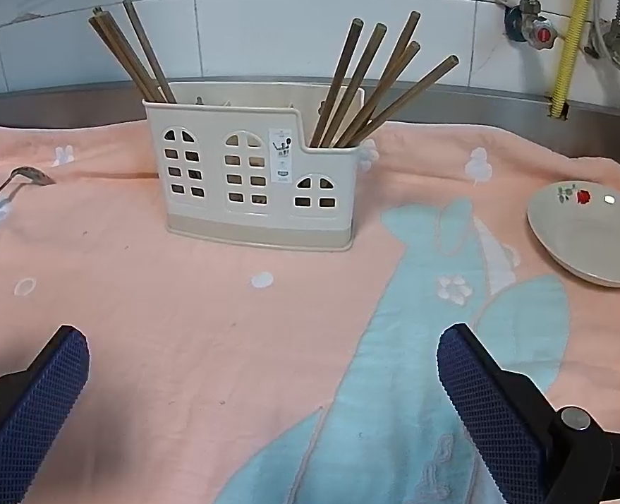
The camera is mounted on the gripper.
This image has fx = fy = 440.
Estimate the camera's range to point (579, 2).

Around 37.0 cm

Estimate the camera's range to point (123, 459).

Around 24.2 cm

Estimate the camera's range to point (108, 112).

Around 50.5 cm

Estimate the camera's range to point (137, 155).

Around 50.5 cm

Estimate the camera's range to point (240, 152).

Around 36.1 cm

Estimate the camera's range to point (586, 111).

Around 44.8 cm

